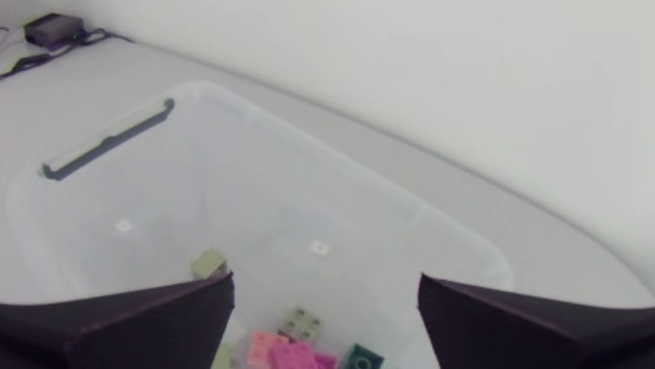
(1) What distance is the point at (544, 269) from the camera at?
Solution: Looks like 416 millimeters.
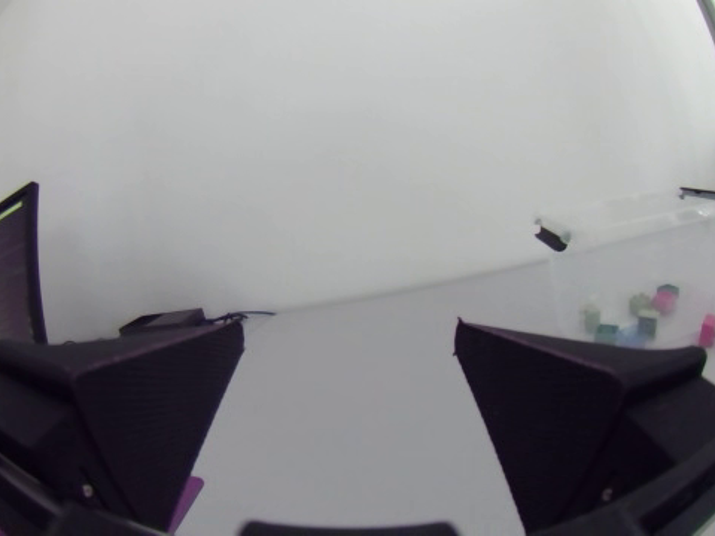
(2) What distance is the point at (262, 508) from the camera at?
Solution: Looks like 253 millimeters.
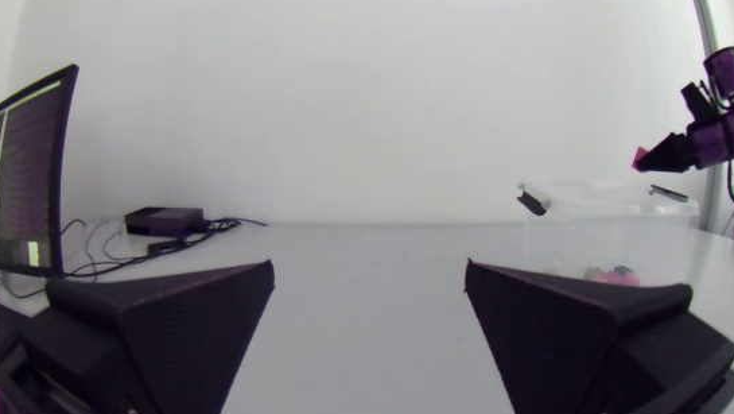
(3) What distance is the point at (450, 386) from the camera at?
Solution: Looks like 271 millimeters.
